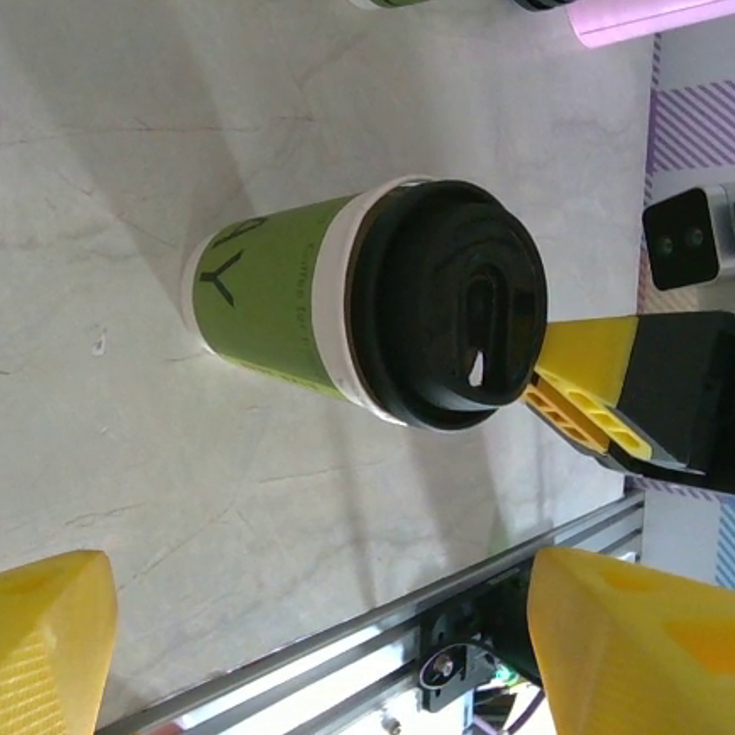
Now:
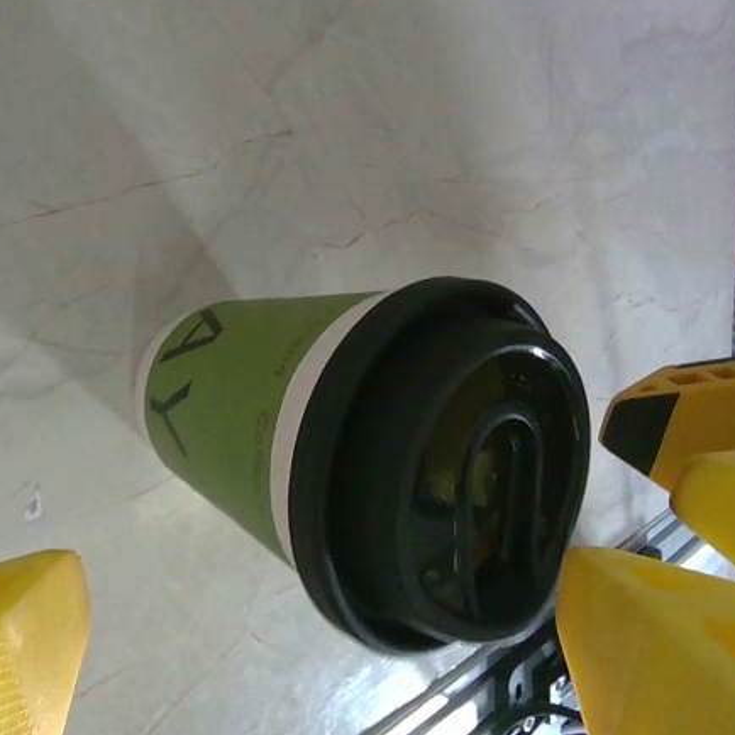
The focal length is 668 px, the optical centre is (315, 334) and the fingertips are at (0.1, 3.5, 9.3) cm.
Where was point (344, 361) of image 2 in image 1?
[386, 206]
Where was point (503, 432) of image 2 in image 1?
[486, 275]
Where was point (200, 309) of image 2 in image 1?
[239, 222]
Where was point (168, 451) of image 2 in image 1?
[211, 311]
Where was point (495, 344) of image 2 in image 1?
[480, 216]
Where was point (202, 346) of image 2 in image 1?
[249, 231]
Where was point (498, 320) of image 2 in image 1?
[480, 204]
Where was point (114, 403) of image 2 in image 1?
[166, 283]
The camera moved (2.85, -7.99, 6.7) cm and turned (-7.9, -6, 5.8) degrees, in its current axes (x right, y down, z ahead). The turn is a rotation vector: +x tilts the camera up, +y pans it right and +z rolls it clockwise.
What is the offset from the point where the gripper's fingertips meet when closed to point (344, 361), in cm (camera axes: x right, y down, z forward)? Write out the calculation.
Match in image 1: (386, 206)
Lens distortion: small
With the camera's turn undone = (386, 206) rotated by (7.9, 6, -5.8) degrees = (443, 94)
Disparity in y = 94 - 361 = -267 px
Pixels from centre = 94 - 334 = -240 px
Depth = (focal length * move down - pixels from centre * move ahead) / disparity = (668 * (-7.99) - (-240) * 6.7) / (-267) = (-5337.32 - (-1608)) / (-267) = -3729.32 / (-267) = 14.0 cm
Right of the camera = (x - centre x) * depth / focal length = (344 - 315) * 14.0 / 668 = 0.6 cm
Down from the camera = (y - centre y) * depth / focal length = (361 - 334) * 14.0 / 668 = 0.6 cm
Offset = (right, down, depth) - fingertips = (0.6, 0.6, 14.0) - (0.1, 3.5, 9.3) = (0.5, -2.9, 4.7) cm
If I closed now, would that point be between the fingertips? no
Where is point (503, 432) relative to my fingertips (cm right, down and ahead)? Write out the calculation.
Match in image 1: (486, 275)
Lens distortion: small
With the camera's turn undone = (486, 275) rotated by (7.9, 6, -5.8) degrees = (556, 155)
Disparity in y = 155 - 432 = -277 px
Pixels from centre = 155 - 334 = -179 px
Depth = (focal length * move down - pixels from centre * move ahead) / disparity = (668 * (-7.99) - (-179) * 6.7) / (-277) = (-5337.32 - (-1199.3)) / (-277) = -4138.02 / (-277) = 14.9 cm
Right of the camera = (x - centre x) * depth / focal length = (503 - 315) * 14.9 / 668 = 4.2 cm
Down from the camera = (y - centre y) * depth / focal length = (432 - 334) * 14.9 / 668 = 2.2 cm
Offset = (right, down, depth) - fingertips = (4.2, 2.2, 14.9) - (0.1, 3.5, 9.3) = (4.1, -1.3, 5.6) cm
If I closed now, would that point be between the fingertips? no
